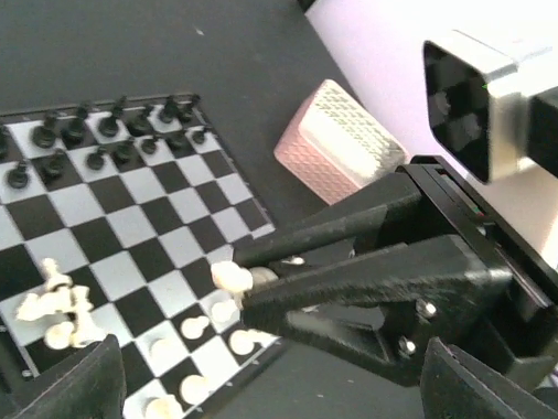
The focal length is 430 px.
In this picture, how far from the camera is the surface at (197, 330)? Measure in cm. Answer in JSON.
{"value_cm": 32.9}
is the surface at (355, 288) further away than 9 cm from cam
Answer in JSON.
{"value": true}
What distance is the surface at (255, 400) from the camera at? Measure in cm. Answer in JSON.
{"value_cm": 35.4}
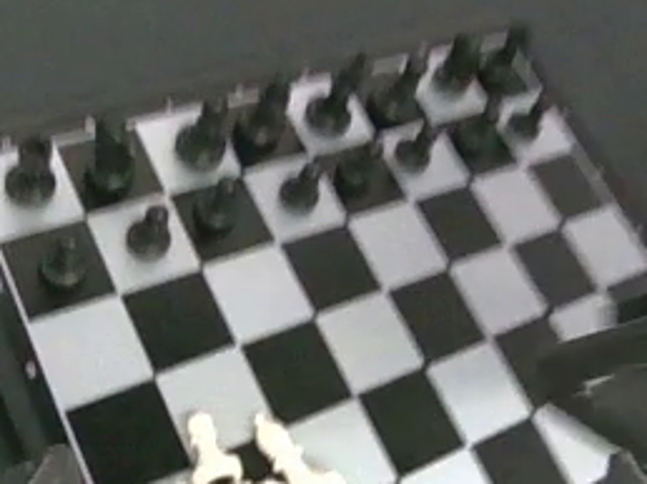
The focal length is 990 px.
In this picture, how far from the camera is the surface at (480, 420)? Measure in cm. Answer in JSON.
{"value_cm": 36.3}
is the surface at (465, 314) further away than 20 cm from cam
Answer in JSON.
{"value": true}
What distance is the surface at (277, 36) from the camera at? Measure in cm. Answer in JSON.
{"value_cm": 43.9}
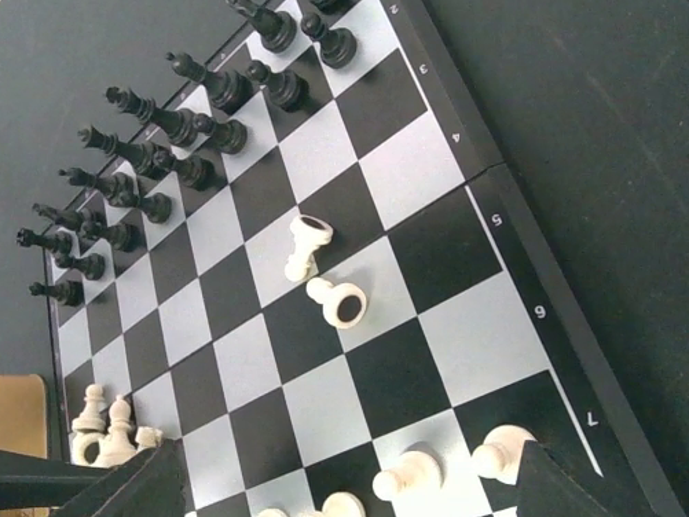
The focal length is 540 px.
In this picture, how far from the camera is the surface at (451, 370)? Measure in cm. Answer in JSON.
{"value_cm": 16.6}
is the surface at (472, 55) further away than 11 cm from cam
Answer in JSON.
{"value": true}
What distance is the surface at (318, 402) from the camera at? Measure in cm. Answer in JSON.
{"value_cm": 19.3}
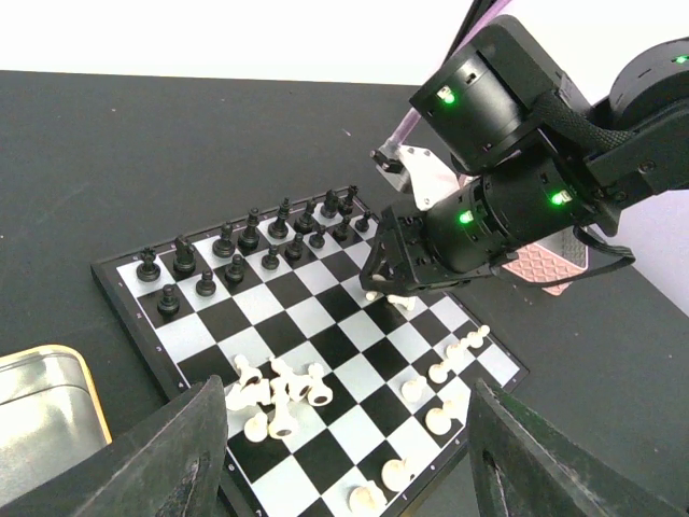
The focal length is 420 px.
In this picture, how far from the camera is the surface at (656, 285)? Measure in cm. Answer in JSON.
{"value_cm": 64.9}
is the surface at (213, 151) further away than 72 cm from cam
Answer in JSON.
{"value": false}
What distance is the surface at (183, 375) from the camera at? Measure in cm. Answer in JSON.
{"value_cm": 28.9}
